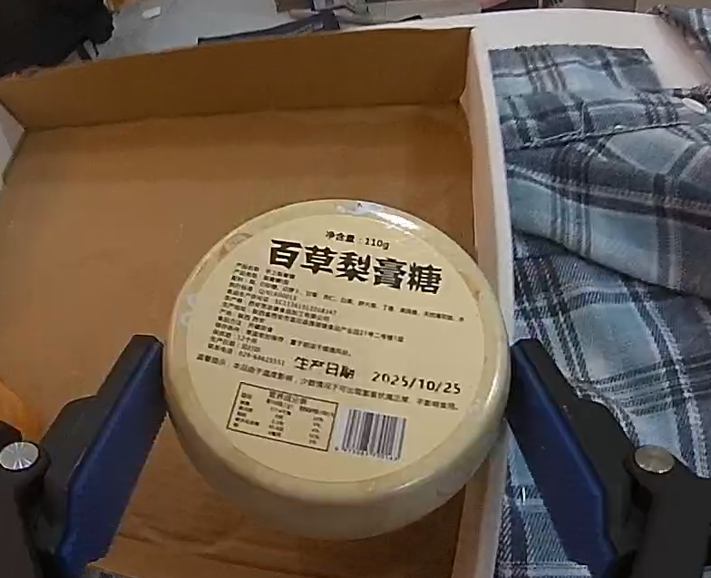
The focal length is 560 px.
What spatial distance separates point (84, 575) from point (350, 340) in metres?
0.14

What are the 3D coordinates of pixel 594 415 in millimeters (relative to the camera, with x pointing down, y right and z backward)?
(23, 41, -90)

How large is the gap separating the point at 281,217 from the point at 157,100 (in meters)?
0.15

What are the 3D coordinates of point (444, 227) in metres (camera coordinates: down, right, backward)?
(-0.022, 0.032, -0.196)

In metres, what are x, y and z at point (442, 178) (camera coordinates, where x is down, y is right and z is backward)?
(-0.041, 0.033, -0.206)

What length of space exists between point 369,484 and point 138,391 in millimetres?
43

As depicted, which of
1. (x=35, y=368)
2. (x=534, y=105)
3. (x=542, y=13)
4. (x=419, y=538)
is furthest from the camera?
(x=542, y=13)

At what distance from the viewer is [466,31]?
185mm

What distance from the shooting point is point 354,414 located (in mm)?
95

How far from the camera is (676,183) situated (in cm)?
17.3

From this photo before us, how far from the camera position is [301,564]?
0.15 metres

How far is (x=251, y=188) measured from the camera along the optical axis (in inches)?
8.59

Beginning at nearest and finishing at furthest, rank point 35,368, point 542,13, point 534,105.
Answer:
point 35,368 → point 534,105 → point 542,13

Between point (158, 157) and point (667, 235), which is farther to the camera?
point (158, 157)

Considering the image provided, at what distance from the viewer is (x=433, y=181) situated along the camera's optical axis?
20.6cm

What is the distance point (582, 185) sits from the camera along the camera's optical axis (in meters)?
0.20

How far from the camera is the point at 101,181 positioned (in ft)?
0.76

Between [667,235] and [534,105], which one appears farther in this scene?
[534,105]

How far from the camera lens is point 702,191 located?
0.544ft

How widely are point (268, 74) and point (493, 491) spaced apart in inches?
6.77

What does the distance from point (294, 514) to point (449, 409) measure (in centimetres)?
3.2

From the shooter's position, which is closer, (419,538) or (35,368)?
(419,538)

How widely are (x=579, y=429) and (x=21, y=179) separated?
0.880 ft
